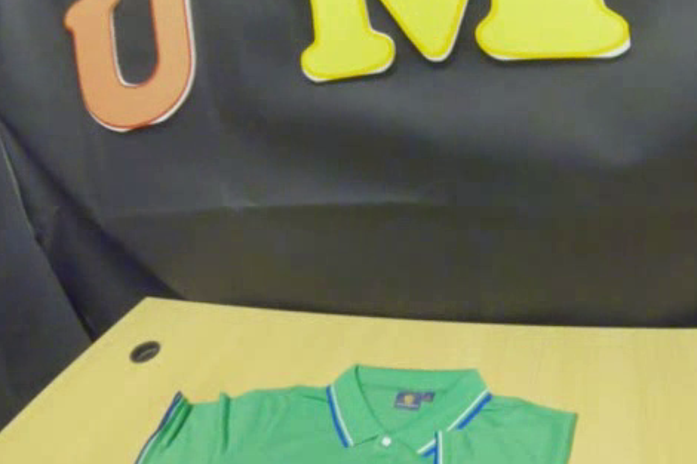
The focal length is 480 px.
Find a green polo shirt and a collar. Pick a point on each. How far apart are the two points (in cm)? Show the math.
Green polo shirt: pixel (405, 433), depth ≈ 44.5 cm
Collar: pixel (458, 386), depth ≈ 49.3 cm
Gap in the image plane ≈ 7.1 cm
Depth gap = 49.3 - 44.5 = 4.8 cm
Straight-line distance = sqrt(gap in the image plane^2 + depth gap^2) = sqrt(7.1^2 + 4.8^2) = 8.6 cm
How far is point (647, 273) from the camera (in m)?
0.50
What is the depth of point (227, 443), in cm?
45.2
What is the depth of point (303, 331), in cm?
63.8
